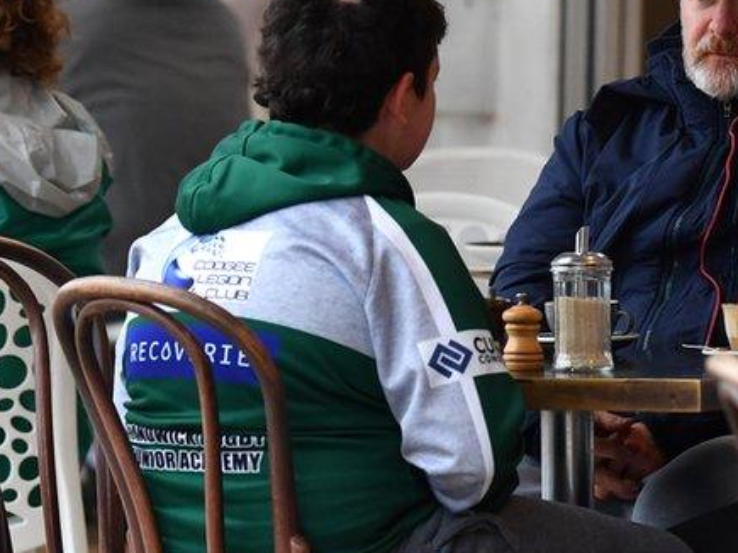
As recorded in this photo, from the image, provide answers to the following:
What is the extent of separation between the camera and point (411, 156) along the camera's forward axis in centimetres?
581

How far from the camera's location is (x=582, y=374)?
5.89m

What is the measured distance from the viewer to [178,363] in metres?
5.49

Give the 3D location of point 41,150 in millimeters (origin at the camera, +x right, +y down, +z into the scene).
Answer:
(-466, -180, 7587)

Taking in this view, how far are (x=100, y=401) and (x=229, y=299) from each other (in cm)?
18

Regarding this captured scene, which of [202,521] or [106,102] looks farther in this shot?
[106,102]

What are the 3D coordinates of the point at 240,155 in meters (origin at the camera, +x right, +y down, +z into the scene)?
(-0.14, -0.13, 5.66)

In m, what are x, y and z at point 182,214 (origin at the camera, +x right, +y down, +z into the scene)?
(-0.20, -0.07, 5.70)

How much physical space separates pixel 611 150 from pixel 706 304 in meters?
0.43

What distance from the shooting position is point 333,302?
5415 millimetres

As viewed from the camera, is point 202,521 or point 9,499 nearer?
point 202,521

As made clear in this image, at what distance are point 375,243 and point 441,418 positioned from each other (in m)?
0.20

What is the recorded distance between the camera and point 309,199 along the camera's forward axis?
18.1 ft

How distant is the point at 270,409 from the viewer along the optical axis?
17.2 feet

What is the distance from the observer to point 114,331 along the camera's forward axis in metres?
10.4

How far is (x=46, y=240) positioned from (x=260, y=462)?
2.21 meters

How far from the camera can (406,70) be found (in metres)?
5.73

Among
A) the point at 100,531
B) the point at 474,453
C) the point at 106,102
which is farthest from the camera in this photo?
the point at 106,102

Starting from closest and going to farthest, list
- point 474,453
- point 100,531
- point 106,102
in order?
point 474,453
point 100,531
point 106,102

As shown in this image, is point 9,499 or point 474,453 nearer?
point 474,453

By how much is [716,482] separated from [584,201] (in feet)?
3.12

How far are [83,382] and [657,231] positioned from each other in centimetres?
169

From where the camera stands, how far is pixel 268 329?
5.38m
